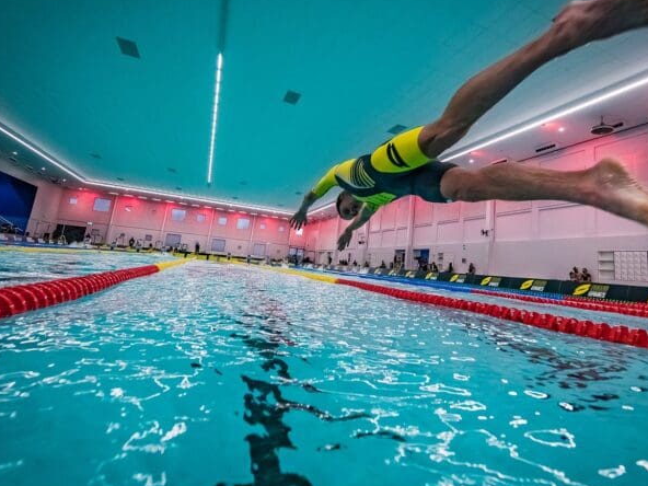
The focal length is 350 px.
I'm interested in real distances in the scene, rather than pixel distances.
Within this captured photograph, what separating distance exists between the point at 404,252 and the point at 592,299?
1220cm

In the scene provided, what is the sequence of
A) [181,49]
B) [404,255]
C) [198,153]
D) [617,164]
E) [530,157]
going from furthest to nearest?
[404,255] > [198,153] > [530,157] > [181,49] > [617,164]

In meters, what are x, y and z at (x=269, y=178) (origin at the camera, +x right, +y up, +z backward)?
(-3.23, 4.03, -22.22)

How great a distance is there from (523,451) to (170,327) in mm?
2566

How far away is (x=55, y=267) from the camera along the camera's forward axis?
8175 mm

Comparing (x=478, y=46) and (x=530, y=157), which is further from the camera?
(x=530, y=157)

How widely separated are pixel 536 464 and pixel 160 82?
44.7 feet

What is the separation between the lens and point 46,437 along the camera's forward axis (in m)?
1.20

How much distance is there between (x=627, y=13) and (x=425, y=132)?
1124 millimetres

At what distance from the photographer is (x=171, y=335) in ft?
8.82

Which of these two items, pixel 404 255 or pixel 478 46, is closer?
pixel 478 46

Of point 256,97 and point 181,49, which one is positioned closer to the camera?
point 181,49

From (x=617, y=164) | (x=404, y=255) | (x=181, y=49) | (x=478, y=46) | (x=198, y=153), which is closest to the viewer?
(x=617, y=164)

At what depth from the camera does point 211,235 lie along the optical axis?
3568cm

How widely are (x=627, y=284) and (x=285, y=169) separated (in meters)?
16.0

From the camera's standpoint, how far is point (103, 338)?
2.48 metres

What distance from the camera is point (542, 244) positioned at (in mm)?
13638

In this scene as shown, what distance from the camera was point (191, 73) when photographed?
11.0 meters

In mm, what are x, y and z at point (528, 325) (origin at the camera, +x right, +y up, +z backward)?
(2698, -1080, -4479)

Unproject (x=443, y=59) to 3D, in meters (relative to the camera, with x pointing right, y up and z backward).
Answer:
(3.08, 4.69, -8.58)

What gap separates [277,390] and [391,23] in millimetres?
8374

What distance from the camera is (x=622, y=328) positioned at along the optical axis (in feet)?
12.2

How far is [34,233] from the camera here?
27.3 metres
